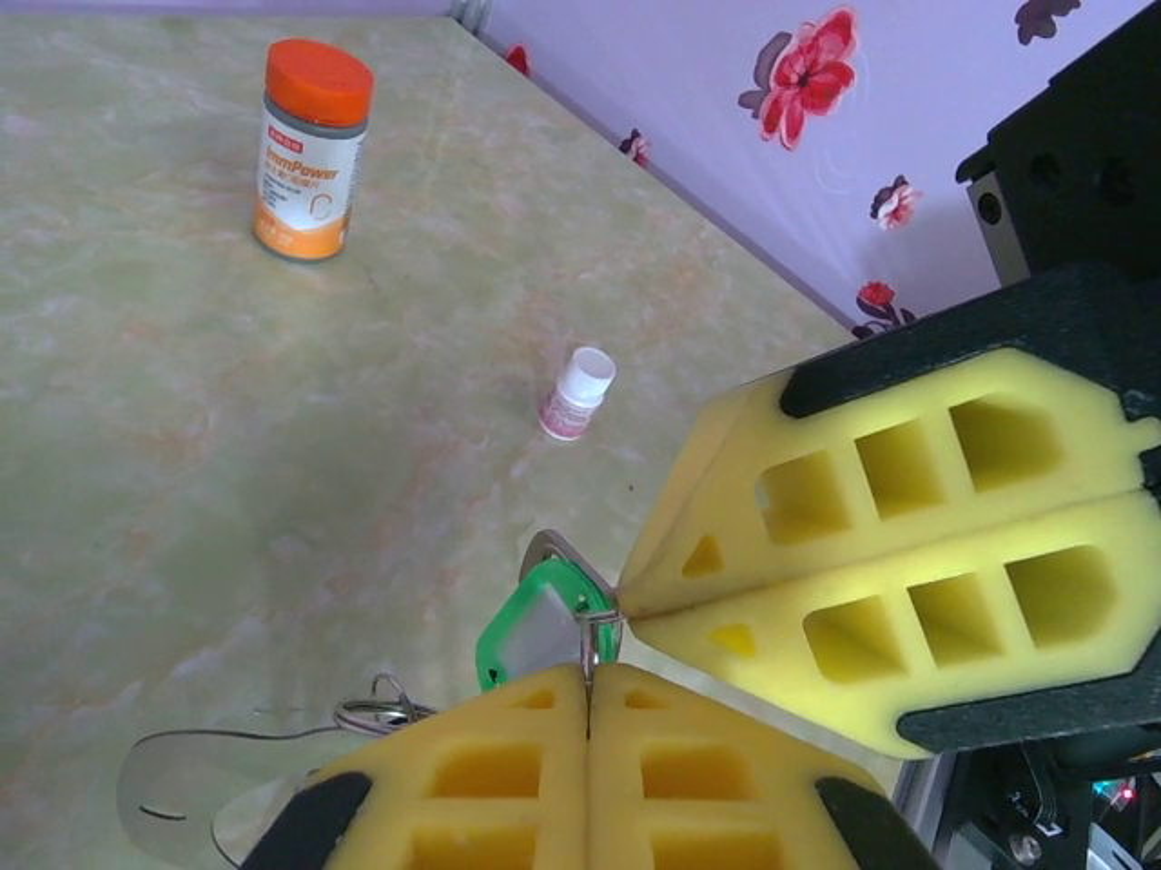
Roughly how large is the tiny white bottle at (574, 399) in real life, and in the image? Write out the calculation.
Physical size ≈ 5.5 cm
Opposite edges: (554, 435), (602, 352)
Apparent size = √((602 - 554)² + (435 - 352)²) = 96 px
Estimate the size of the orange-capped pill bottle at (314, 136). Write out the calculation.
Physical size ≈ 11.5 cm
Opposite edges: (304, 260), (322, 44)
Apparent size = √((322 - 304)² + (260 - 44)²) = 217 px
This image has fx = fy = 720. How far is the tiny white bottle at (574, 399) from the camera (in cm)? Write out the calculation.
Distance from the camera = focal length · physical size / apparent size = 720 · 5.5 / 96 = 41.2 cm
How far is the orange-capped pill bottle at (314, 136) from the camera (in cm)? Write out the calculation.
Distance from the camera = focal length · physical size / apparent size = 720 · 11.5 / 217 = 38.2 cm
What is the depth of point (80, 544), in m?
0.271
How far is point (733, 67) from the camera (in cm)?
66.6
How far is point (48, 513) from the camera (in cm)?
27.4
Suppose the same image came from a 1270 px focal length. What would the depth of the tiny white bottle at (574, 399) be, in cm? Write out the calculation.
Distance from the camera = focal length · physical size / apparent size = 1270 · 5.5 / 96 = 72.8 cm
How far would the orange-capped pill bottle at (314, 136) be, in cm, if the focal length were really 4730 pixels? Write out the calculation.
Distance from the camera = focal length · physical size / apparent size = 4730 · 11.5 / 217 = 250.7 cm
